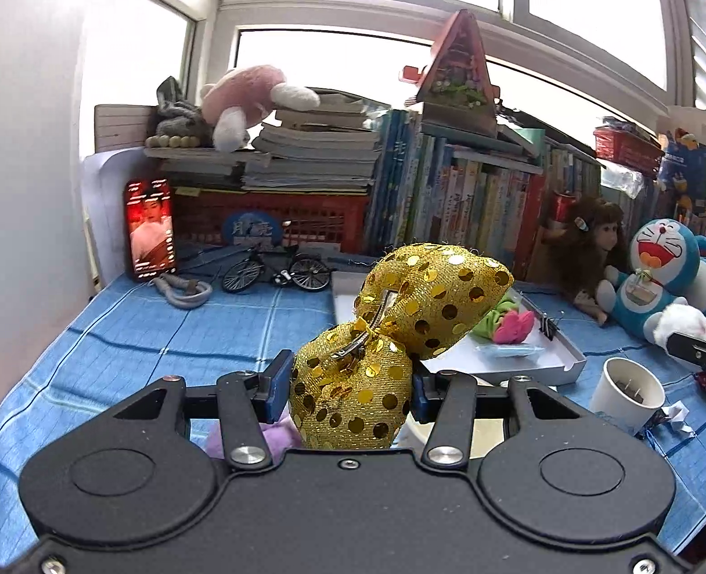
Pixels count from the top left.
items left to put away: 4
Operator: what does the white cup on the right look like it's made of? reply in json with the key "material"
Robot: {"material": "paper"}
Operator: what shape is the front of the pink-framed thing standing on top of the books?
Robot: it's a triangle, like a steep little roof.
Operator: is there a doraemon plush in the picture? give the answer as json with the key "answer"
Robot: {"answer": "yes"}
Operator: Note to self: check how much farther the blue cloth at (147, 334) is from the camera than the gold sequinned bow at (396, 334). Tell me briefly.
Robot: The blue cloth at (147, 334) is 21.6 cm farther back.
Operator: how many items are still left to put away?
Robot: 4 items
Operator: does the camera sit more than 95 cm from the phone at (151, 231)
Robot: No.
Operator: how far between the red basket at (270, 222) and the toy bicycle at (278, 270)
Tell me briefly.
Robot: Best guess: 9.4 cm.
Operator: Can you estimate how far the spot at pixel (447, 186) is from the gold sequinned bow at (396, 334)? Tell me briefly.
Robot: ~54.2 cm
